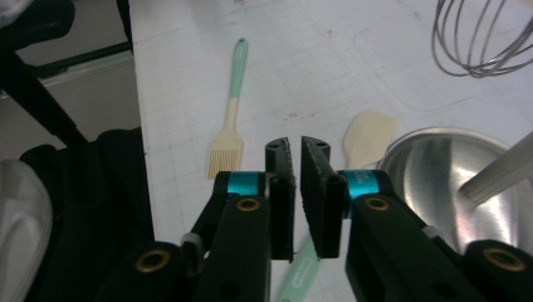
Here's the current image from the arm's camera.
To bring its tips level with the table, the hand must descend fourteen centimetres.
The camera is twenty-four centimetres above the table.
